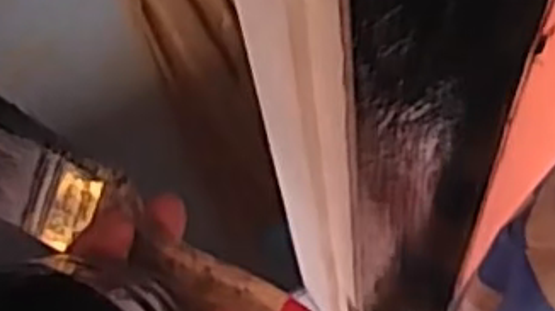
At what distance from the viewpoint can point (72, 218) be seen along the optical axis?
369mm

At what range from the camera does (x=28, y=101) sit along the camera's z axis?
1.803 metres

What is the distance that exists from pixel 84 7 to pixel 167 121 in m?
0.262

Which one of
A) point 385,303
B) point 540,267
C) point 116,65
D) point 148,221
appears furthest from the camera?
point 116,65

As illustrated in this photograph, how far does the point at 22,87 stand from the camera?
1.806m

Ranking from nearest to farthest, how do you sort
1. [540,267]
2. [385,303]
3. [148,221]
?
[148,221]
[540,267]
[385,303]

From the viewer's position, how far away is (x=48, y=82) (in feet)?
5.937

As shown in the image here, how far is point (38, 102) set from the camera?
1.801 metres

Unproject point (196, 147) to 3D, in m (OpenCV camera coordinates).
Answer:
(-0.146, -0.016, 1.806)

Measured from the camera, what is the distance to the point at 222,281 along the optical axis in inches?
14.25

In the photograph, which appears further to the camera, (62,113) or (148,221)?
(62,113)

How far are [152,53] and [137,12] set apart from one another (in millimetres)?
84

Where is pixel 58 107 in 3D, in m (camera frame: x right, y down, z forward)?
(-0.394, -0.086, 1.801)

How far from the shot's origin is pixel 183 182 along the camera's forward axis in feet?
5.830

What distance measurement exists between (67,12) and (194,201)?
16.48 inches

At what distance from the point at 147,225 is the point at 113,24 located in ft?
4.836

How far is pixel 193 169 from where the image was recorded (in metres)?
1.797

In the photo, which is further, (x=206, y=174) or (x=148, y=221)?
(x=206, y=174)

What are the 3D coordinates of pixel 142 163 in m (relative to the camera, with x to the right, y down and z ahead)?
(-0.242, 0.015, 1.786)

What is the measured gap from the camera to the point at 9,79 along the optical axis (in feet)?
5.942

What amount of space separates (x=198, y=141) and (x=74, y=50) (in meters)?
0.282
